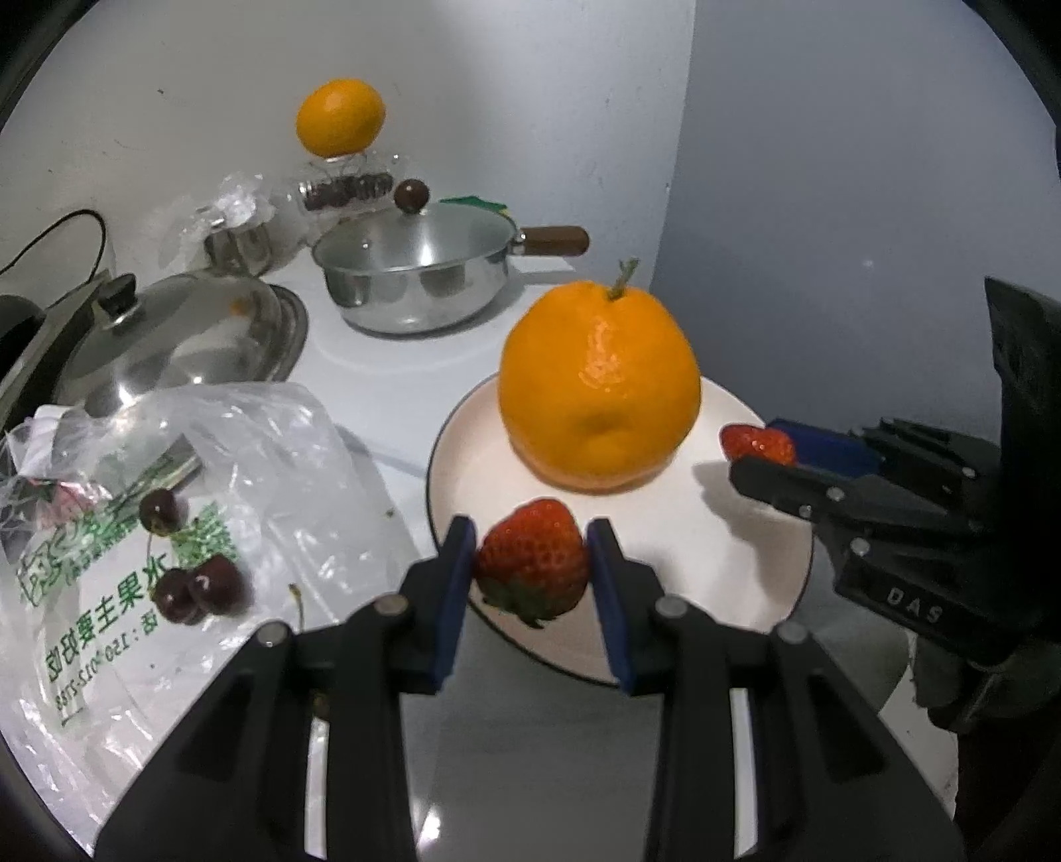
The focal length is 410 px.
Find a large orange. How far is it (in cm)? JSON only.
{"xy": [598, 384], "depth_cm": 14.6}
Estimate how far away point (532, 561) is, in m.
0.101
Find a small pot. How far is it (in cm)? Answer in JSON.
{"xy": [418, 270], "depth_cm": 24.5}
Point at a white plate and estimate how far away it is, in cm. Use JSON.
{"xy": [738, 557], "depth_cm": 17.0}
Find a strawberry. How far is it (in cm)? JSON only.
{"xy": [532, 563], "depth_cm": 10.0}
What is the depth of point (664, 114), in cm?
52.0
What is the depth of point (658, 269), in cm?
49.4
